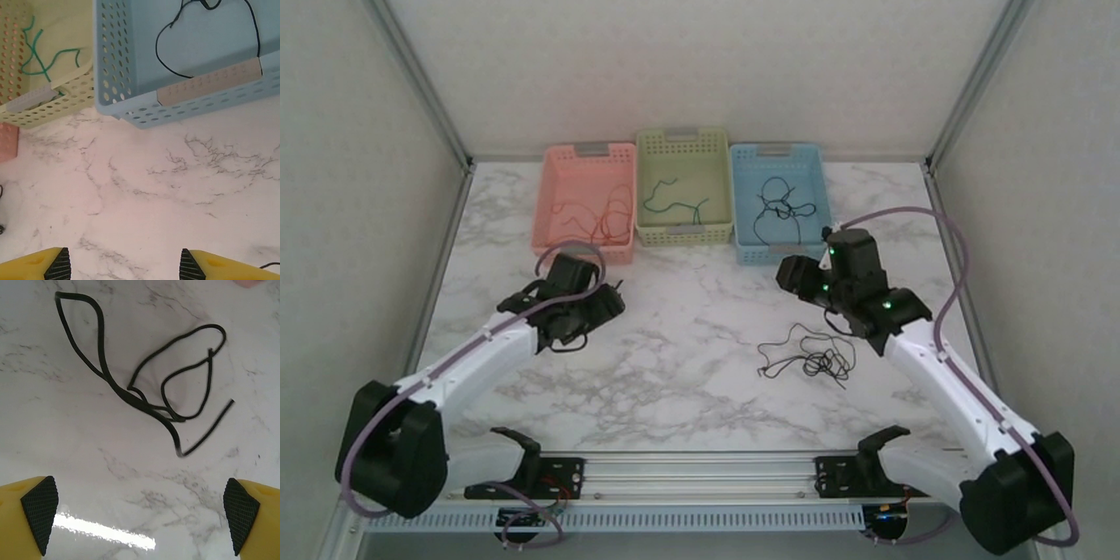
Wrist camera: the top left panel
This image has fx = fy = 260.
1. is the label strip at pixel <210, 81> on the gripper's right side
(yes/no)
yes
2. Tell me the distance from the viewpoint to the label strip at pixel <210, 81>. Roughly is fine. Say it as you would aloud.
twenty centimetres
